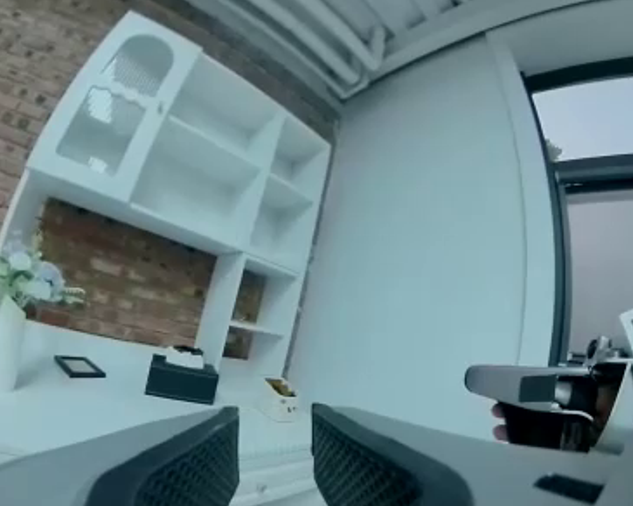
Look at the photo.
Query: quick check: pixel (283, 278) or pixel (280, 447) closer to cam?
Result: Pixel (280, 447)
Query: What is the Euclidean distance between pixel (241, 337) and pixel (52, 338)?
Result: Approx. 778 mm
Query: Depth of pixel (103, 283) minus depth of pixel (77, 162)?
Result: Approx. 254 mm
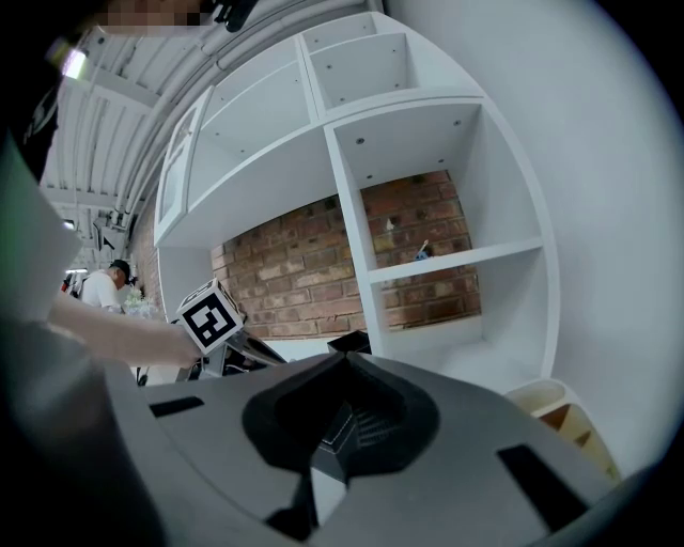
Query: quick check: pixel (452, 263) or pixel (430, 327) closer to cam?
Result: Pixel (452, 263)
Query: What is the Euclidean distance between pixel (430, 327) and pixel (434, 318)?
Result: Approx. 63 mm
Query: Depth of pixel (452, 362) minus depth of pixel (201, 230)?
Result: Approx. -143 mm
